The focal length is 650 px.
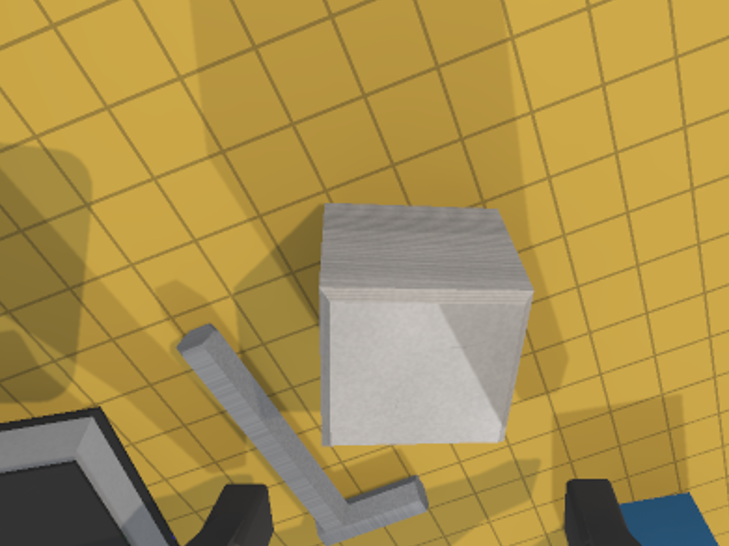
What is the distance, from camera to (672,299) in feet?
0.424

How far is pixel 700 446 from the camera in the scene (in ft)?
0.499

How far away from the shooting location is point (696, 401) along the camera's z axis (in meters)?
0.144

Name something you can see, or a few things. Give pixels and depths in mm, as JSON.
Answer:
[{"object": "block", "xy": [418, 325], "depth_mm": 93}, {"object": "hex key", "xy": [291, 450], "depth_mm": 139}]

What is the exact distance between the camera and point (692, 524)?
0.153m

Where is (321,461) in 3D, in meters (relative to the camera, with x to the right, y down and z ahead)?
(-0.009, 0.044, 0.150)

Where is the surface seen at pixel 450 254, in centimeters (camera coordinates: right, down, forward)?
(1.4, -0.3, 10.1)

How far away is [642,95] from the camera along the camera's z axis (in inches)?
4.24

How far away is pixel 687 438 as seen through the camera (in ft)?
0.494

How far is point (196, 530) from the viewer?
0.529 feet

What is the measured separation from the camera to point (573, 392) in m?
0.142
